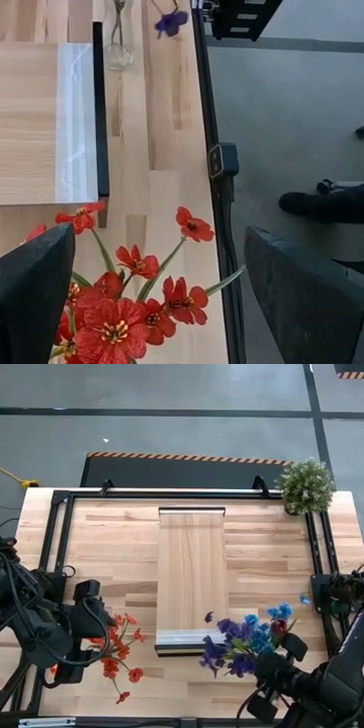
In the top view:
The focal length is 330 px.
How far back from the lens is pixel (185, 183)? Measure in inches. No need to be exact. 20
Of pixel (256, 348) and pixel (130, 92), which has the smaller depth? pixel (130, 92)
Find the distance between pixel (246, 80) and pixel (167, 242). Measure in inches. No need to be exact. 53
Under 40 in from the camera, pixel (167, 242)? yes
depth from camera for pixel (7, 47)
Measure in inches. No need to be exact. 14
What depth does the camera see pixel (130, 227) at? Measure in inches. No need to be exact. 18
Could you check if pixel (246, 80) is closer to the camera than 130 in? yes
